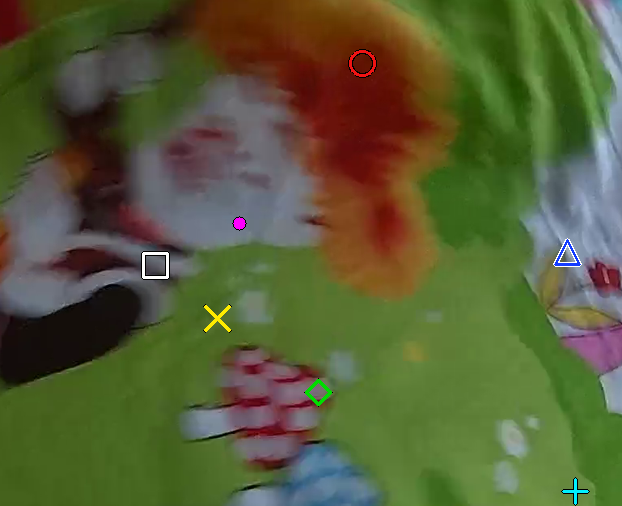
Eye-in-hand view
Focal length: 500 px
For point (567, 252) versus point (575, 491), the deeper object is point (567, 252).
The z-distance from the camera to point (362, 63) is 16.5 cm.
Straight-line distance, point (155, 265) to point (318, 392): 7.1 cm.
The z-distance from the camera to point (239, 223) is 17.5 cm.
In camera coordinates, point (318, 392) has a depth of 14.7 cm.
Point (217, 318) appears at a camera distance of 16.0 cm.
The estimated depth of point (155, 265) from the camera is 16.7 cm.
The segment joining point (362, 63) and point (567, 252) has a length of 11.4 cm.
